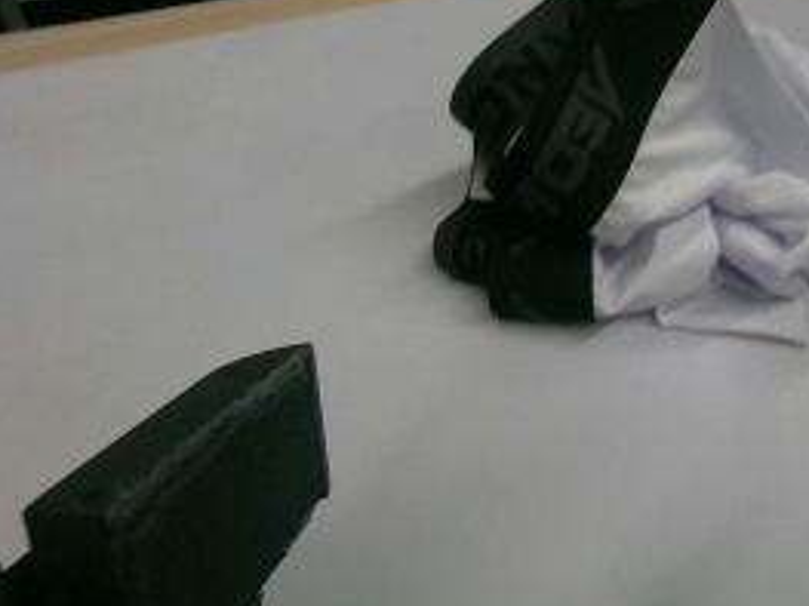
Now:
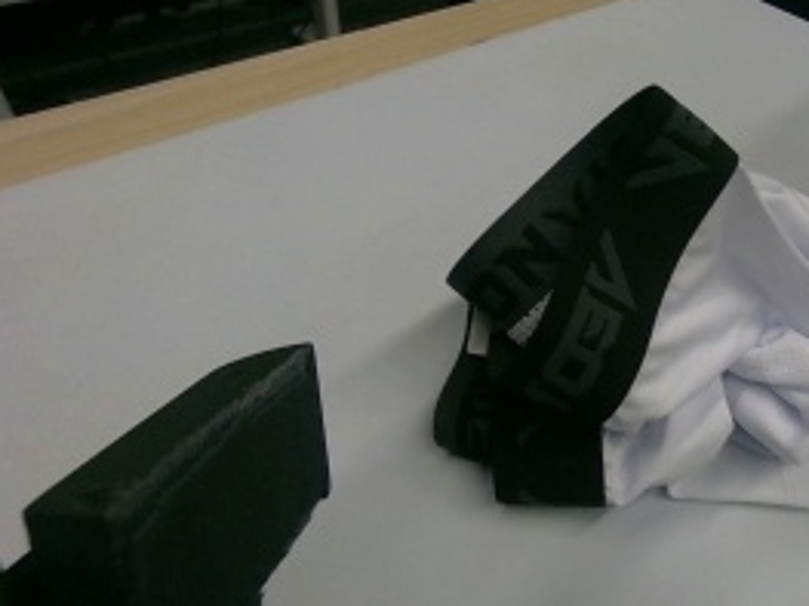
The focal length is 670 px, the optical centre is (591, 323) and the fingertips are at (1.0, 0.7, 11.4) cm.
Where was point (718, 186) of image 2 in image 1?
[705, 6]
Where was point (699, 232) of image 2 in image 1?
[689, 52]
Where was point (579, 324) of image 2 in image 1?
[569, 122]
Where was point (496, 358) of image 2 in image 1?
[493, 181]
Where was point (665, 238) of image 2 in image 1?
[656, 53]
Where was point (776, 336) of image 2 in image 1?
[763, 174]
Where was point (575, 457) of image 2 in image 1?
[565, 269]
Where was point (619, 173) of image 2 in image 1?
out of view
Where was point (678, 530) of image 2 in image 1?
[666, 353]
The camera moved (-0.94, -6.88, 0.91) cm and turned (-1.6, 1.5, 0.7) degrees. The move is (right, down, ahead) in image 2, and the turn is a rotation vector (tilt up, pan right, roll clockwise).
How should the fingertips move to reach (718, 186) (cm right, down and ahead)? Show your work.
Match in image 1: (705, 6)
Lens distortion: small
Without the rotation = (705, 6) rotated by (1.6, -1.5, -0.7) degrees = (684, -17)
Disparity in y = -17 - 186 = -203 px
Pixels from centre = -17 - 323 = -340 px
Depth = (focal length · move down - pixels from centre · move ahead) / disparity = (670 · (-6.88) - (-340) · 0.91) / (-203) = (-4609.6 - (-309.4)) / (-203) = -4300.2 / (-203) = 21.2 cm
Right of the camera = (x - centre x) · depth / focal length = (718 - 591) · 21.2 / 670 = 4.0 cm
Down from the camera = (y - centre y) · depth / focal length = (186 - 323) · 21.2 / 670 = -4.3 cm
Offset = (right, down, depth) - fingertips = (4.0, -4.3, 21.2) - (1.0, 0.7, 11.4) = (3.0, -5.0, 9.8) cm
Is that point where the fingertips would close? no
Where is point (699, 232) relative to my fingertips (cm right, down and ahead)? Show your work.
Match in image 1: (689, 52)
Lens distortion: small
Without the rotation = (689, 52) rotated by (1.6, -1.5, -0.7) degrees = (669, 30)
Disparity in y = 30 - 232 = -202 px
Pixels from centre = 30 - 323 = -293 px
Depth = (focal length · move down - pixels from centre · move ahead) / disparity = (670 · (-6.88) - (-293) · 0.91) / (-202) = (-4609.6 - (-266.63)) / (-202) = -4342.97 / (-202) = 21.5 cm
Right of the camera = (x - centre x) · depth / focal length = (699 - 591) · 21.5 / 670 = 3.5 cm
Down from the camera = (y - centre y) · depth / focal length = (232 - 323) · 21.5 / 670 = -2.9 cm
Offset = (right, down, depth) - fingertips = (3.5, -2.9, 21.5) - (1.0, 0.7, 11.4) = (2.5, -3.6, 10.1) cm
Is that point where the fingertips would close? no
